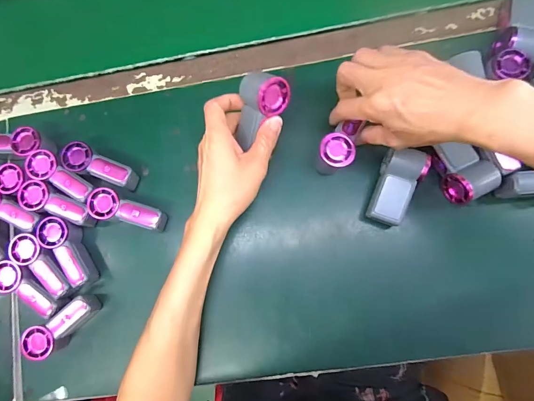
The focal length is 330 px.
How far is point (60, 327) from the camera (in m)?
0.40
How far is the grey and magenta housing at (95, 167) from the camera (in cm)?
44.0
